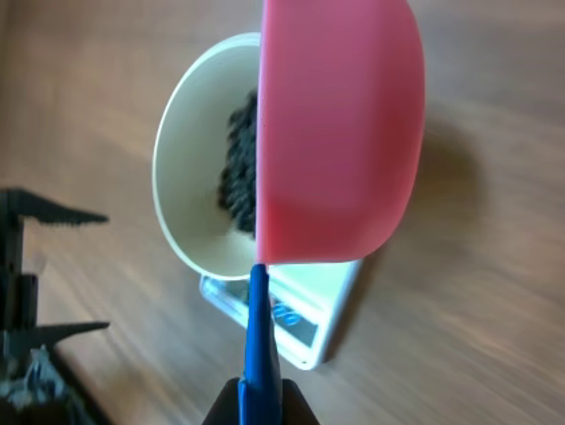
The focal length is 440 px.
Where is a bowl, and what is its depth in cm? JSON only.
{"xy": [212, 247], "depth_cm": 35.4}
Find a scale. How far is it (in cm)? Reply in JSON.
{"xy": [311, 287], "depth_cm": 35.7}
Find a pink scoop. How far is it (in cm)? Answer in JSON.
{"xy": [343, 75], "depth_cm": 9.0}
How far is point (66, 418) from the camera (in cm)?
59.7
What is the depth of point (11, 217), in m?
0.363
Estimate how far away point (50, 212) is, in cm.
37.0
